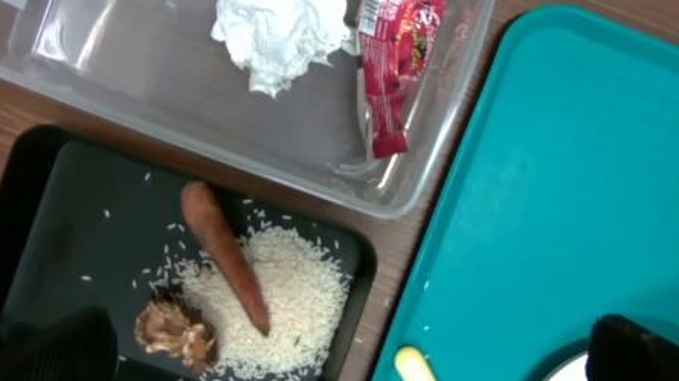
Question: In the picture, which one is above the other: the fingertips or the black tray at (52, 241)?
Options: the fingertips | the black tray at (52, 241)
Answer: the black tray at (52, 241)

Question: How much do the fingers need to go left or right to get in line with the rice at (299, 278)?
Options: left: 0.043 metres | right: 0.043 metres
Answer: left: 0.043 metres

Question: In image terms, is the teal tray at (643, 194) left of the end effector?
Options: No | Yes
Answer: No

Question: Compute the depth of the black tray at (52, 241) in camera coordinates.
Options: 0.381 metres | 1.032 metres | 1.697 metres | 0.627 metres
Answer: 0.381 metres

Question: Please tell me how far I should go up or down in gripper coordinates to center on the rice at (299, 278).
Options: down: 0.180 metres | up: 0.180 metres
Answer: down: 0.180 metres

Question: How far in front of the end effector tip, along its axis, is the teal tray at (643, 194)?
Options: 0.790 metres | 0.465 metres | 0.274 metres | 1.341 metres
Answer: 0.274 metres

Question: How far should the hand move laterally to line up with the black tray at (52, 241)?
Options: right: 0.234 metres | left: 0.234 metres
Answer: left: 0.234 metres

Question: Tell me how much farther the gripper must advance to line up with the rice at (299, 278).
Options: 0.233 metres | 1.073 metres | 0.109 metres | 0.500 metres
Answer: 0.233 metres

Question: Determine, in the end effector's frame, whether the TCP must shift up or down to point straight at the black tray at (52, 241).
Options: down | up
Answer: down

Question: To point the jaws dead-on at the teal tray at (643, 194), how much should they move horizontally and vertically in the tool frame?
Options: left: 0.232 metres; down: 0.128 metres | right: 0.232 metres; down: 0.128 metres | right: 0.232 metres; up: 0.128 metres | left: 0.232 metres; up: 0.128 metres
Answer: right: 0.232 metres; down: 0.128 metres

